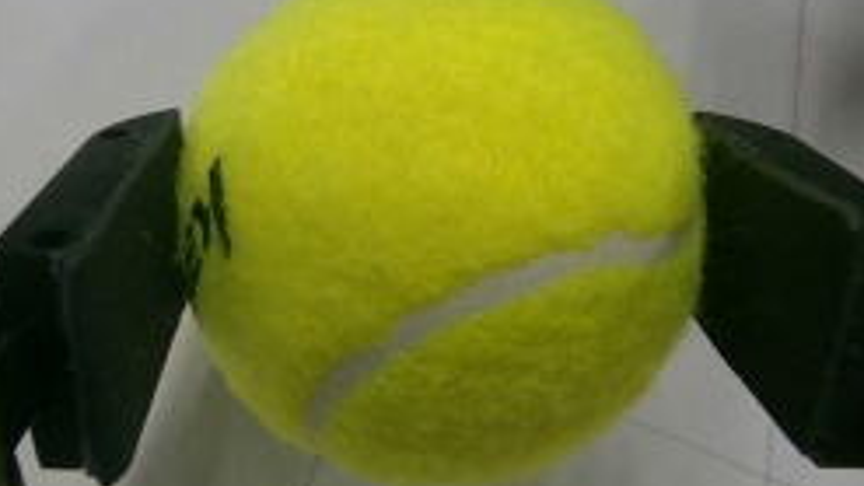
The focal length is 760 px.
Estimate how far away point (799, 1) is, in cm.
23.9
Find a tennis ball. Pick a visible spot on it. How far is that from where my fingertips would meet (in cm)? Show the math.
Where the fingertips would meet: at (417, 198), depth ≈ 10.8 cm
Tennis ball: at (442, 197), depth ≈ 7.3 cm
Ahead = object depth − fingertip depth = 7.3 − 10.8 = -3.5 cm
Right of the fingertips ≈ 0.1 cm
Down from the fingertips ≈ 0.1 cm
Straight-line distance = √(ahead² + right² + down²) = √((-3.5)² + 0.1² + 0.1²) = 3.5 cm
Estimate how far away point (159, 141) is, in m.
0.097
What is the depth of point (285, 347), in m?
0.084
